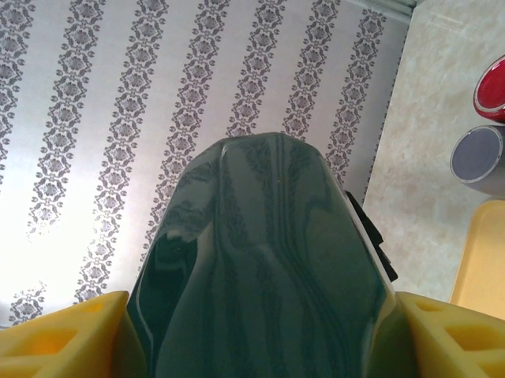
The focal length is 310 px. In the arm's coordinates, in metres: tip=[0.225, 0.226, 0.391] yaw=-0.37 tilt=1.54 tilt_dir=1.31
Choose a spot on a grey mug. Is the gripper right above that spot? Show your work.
Grey mug: at (477, 153)
Where the gripper would land: (254, 309)
Gap right in the picture ≈ 0.003 m
Gap up in the picture ≈ 0.283 m
Picture right, in the arm's axes = (cos(yaw), sin(yaw)) = (cos(-0.37), sin(-0.37)) = (0.932, -0.362)
Picture up, in the arm's axes = (-sin(yaw), cos(yaw)) = (0.362, 0.932)
Move = gap right × picture right + gap up × picture up = 0.003 × (0.932, -0.362) + 0.283 × (0.362, 0.932) = (0.105, 0.263) m
Goal = tip + move = (0.225, 0.226) + (0.105, 0.263) = (0.330, 0.489) m
Distance to move = √(0.105² + 0.263²) = 0.283 m
Lined up (within 0.02 m)? 0.283 ≥ 0.02, so no
